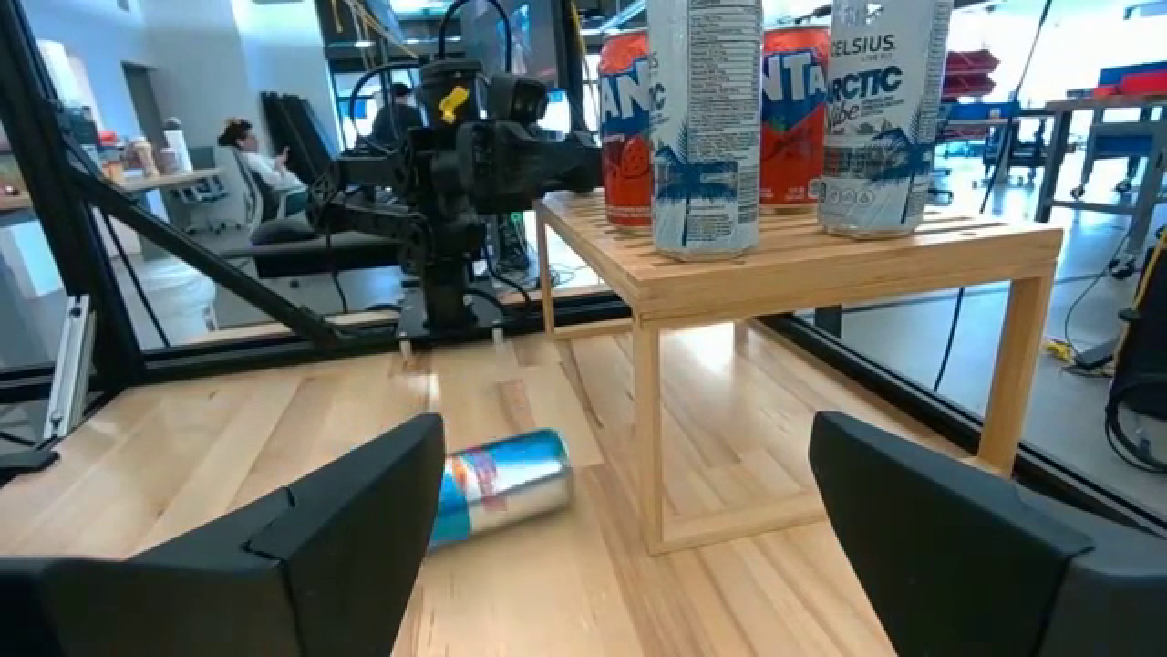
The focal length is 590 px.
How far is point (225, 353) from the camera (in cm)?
67.9
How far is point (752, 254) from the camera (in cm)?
31.6
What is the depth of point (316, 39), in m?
4.719
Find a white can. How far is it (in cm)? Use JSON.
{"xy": [885, 81], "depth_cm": 30.2}
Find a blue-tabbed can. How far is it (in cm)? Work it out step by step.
Pixel: (504, 477)
Edge pixels: (483, 445), (506, 524)
Apparent span = sqrt((506 - 483)^2 + (524 - 445)^2) = 82 px
Real span ≈ 5.0 cm
Distance from the camera = focal length * real span / apparent span = 590 * 5.0 / 82 = 36.0 cm
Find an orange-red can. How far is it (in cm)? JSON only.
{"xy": [795, 46], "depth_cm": 38.2}
